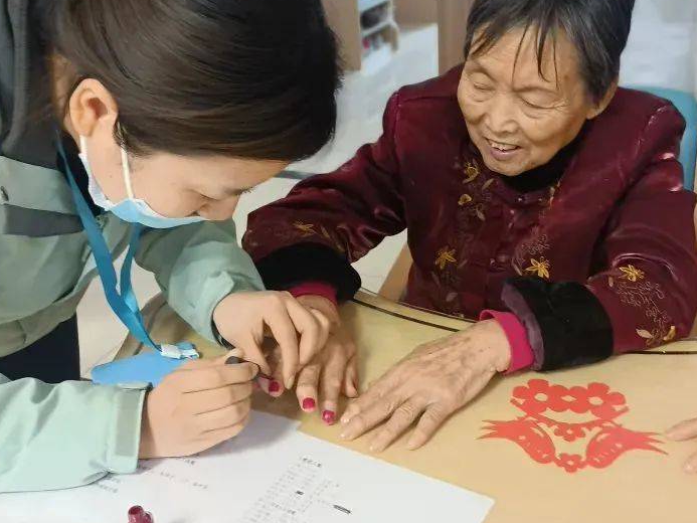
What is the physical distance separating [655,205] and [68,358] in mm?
889

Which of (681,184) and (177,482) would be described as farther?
(681,184)

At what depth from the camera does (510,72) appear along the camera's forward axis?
98cm

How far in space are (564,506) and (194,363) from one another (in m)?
0.38

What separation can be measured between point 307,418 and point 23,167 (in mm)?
375

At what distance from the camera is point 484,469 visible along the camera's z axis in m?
0.75

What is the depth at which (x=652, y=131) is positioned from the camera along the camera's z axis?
3.60ft

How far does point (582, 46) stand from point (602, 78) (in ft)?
0.20

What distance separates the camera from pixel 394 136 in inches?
47.2

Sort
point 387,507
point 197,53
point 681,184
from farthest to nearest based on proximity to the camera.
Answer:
point 681,184, point 387,507, point 197,53

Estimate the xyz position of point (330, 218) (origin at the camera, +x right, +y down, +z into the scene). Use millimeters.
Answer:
(-26, -62, 1149)

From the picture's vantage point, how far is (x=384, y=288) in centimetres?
141

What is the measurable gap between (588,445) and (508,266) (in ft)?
1.42

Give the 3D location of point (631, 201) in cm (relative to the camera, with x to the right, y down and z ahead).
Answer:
(39, -8, 110)

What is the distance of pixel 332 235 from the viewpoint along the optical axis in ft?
3.71

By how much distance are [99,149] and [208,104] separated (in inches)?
6.4

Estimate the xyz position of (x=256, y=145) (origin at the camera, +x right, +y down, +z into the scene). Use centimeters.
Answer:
(-8, -10, 66)

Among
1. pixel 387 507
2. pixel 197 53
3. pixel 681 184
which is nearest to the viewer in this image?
pixel 197 53

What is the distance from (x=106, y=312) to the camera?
2215mm

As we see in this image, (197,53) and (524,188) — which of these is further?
(524,188)

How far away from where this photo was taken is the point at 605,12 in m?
0.96

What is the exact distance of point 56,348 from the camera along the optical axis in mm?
1190
